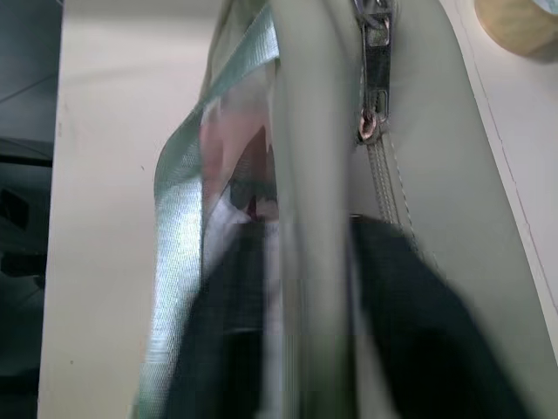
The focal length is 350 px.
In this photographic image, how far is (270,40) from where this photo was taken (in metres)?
0.091

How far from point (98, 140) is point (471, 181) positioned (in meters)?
0.225

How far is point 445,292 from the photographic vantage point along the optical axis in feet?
0.220

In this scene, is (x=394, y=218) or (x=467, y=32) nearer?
(x=394, y=218)

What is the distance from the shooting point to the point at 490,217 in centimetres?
10.0

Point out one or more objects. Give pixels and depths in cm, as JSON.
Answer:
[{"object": "green pouch", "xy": [436, 175], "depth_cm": 10.0}]

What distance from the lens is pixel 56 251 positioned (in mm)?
203

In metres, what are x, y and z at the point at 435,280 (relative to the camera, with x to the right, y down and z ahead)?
(0.033, 0.014, 0.069)

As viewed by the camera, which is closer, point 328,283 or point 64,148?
point 328,283

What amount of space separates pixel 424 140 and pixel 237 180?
2.45 inches

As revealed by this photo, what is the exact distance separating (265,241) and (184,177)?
7.9 centimetres

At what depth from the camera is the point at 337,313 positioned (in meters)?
0.070

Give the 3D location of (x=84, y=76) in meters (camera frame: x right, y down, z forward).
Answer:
(-0.136, -0.095, 0.245)

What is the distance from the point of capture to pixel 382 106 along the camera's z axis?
0.102m

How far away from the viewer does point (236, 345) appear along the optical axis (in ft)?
0.199

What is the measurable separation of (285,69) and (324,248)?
0.046 m

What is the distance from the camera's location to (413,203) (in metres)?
0.097
